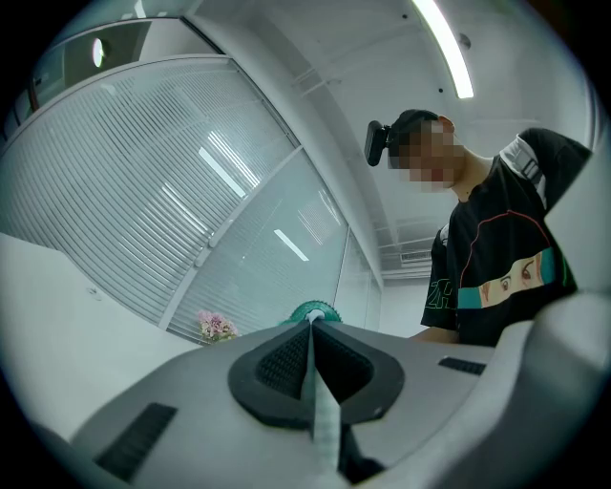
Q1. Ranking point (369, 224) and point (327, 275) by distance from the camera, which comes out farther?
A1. point (369, 224)

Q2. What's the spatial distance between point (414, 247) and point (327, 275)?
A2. 2.93 meters

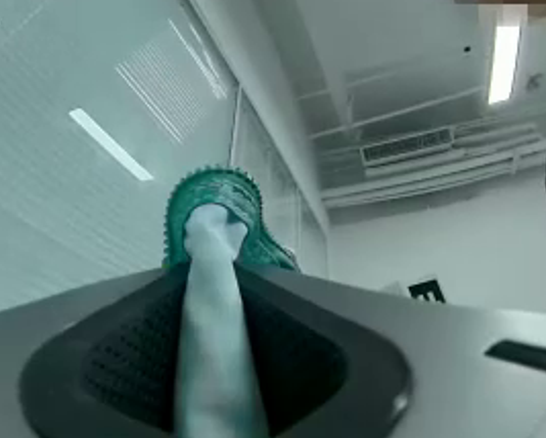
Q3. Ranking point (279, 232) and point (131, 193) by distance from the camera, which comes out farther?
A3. point (279, 232)

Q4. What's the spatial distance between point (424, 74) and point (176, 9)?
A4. 2.52 meters

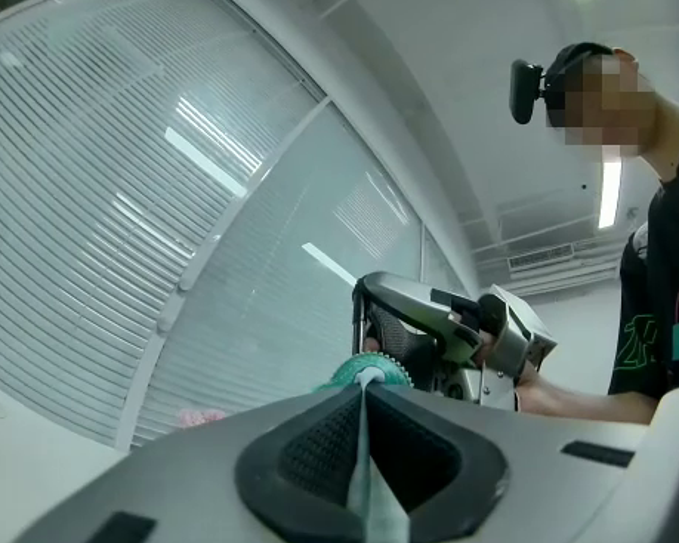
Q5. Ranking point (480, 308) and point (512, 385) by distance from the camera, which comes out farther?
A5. point (480, 308)

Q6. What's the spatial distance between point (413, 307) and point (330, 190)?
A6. 0.86 meters

